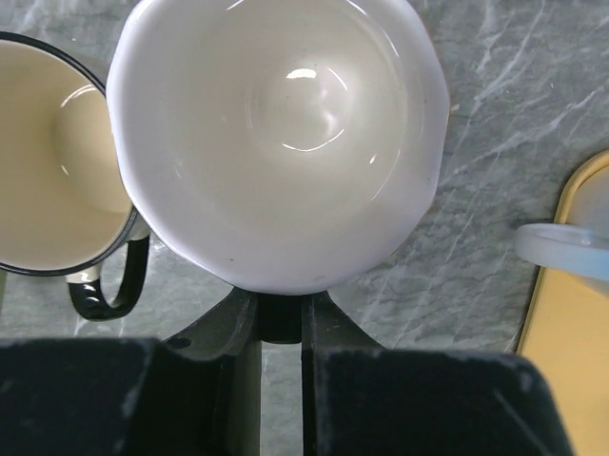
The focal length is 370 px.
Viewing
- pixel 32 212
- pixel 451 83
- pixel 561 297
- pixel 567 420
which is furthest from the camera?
pixel 567 420

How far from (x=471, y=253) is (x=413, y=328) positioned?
0.211 ft

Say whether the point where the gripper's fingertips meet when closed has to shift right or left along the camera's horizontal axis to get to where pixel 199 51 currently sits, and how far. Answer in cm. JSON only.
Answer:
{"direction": "left", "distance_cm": 2.3}

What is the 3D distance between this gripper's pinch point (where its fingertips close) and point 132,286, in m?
0.09

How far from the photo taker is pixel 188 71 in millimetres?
105

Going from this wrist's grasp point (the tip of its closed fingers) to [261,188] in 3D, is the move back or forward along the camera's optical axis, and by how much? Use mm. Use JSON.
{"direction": "back", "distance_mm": 31}

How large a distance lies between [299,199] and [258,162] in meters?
0.02

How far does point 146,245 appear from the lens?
0.699 ft

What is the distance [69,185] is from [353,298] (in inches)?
7.33

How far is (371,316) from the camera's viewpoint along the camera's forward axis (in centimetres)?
25.4

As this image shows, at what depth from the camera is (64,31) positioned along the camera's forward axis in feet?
0.66

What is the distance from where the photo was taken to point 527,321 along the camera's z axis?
0.25 metres

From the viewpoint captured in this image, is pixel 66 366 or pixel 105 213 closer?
pixel 66 366

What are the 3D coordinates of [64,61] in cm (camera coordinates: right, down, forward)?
(-8.1, -5.8, 12.5)

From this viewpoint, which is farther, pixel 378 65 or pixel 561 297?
pixel 561 297

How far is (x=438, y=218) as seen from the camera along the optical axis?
0.23 metres

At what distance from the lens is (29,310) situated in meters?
0.25

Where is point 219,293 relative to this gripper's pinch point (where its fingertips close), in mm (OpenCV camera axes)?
(-50, 24, 98)

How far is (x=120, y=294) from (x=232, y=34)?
137mm

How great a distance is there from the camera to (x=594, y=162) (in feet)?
0.69

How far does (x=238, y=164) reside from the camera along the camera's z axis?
0.12 meters

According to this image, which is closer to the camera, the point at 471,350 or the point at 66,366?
the point at 66,366

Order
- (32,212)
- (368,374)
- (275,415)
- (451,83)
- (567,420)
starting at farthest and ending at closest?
(567,420) > (451,83) > (32,212) > (275,415) > (368,374)

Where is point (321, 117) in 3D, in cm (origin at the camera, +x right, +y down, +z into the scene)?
(0.6, -3.8, 12.4)

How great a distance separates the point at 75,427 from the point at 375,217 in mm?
93

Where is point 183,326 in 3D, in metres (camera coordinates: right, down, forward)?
(-0.082, 0.066, 0.255)

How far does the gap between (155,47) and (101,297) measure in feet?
0.38
